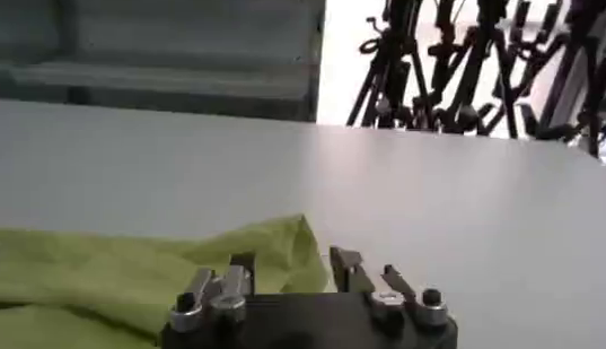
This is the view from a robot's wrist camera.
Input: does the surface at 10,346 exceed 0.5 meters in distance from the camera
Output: No.
